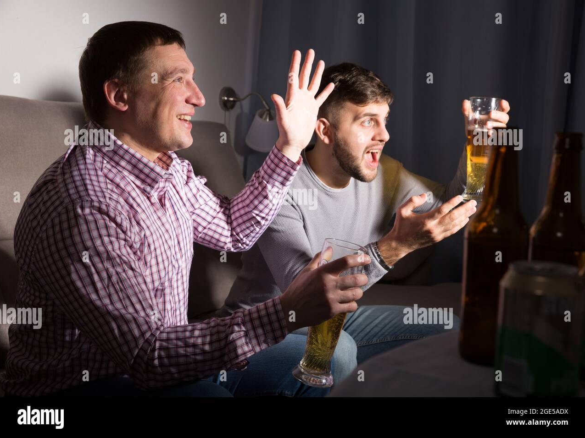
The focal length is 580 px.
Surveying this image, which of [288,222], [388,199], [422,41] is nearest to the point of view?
[288,222]

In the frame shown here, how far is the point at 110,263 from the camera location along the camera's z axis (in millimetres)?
1035

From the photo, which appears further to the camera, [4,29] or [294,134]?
[4,29]

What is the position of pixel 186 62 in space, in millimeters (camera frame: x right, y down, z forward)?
(-259, -382, 1408)

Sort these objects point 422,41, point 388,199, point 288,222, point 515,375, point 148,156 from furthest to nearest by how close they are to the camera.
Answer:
point 422,41 > point 388,199 > point 288,222 > point 148,156 > point 515,375

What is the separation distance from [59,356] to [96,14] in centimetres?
147

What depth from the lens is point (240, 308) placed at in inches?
69.5

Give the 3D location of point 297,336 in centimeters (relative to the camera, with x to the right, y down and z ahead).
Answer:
(1, 31, 154)

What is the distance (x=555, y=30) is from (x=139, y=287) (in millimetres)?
2058

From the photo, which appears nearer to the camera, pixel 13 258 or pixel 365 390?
pixel 365 390

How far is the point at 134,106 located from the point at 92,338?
56cm

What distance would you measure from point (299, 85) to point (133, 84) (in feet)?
1.42

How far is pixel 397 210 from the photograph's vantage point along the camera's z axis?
4.52 feet

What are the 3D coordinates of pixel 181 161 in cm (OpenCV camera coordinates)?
(-31, -16, 160)

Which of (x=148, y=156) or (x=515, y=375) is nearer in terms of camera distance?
(x=515, y=375)

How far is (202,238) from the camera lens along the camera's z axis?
1557 millimetres

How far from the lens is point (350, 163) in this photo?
6.18ft

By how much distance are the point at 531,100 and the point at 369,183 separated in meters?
0.98

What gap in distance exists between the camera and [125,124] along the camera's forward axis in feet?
4.38

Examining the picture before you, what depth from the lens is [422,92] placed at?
276 centimetres

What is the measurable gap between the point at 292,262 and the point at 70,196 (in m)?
0.71

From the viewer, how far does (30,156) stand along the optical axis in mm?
1638

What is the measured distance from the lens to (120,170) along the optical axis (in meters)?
1.23
